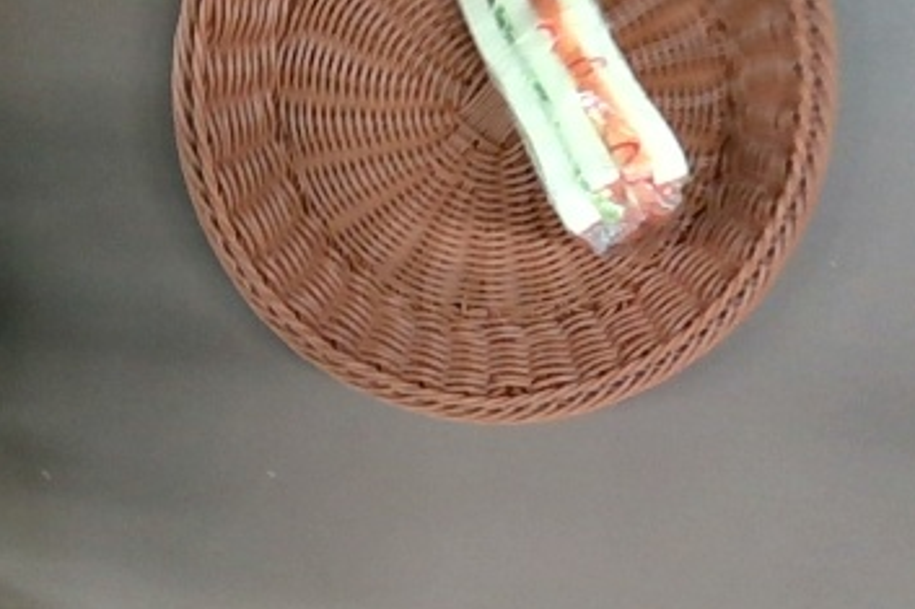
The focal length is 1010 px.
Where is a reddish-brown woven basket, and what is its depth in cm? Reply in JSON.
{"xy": [369, 203], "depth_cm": 50.9}
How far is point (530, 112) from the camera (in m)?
0.407
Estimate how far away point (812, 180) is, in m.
0.446
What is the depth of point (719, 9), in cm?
46.0
